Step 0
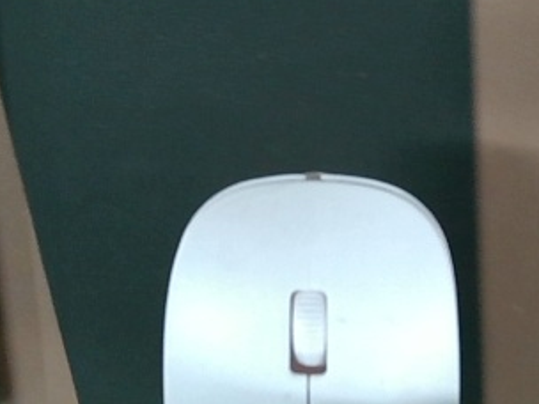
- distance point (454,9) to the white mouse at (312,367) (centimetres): 12.1
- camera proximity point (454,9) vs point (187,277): point (187,277)
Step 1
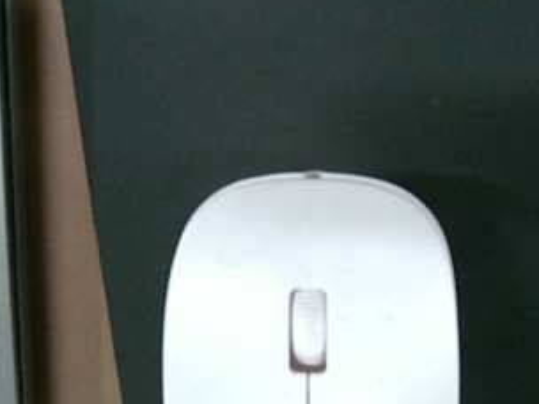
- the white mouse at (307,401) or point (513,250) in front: white mouse at (307,401)
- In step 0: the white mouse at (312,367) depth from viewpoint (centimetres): 12.4
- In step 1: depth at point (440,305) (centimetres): 12.5
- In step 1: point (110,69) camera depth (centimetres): 19.3
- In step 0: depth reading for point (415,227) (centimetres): 12.2
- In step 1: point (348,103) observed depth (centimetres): 17.5
